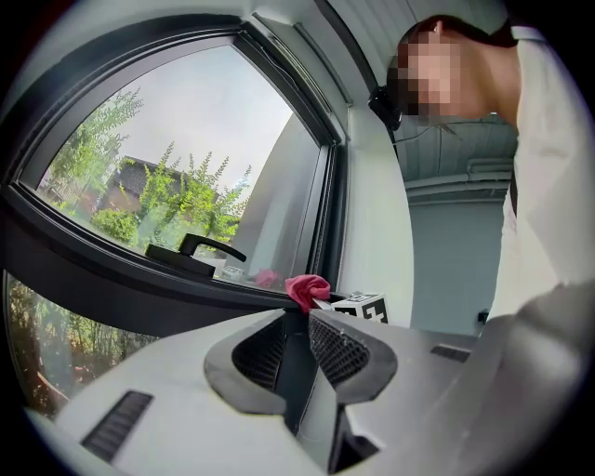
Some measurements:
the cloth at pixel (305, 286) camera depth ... 365 millimeters
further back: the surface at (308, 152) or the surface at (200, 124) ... The surface at (308, 152)
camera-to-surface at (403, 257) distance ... 339 millimeters
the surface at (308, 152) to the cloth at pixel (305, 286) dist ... 636 millimeters
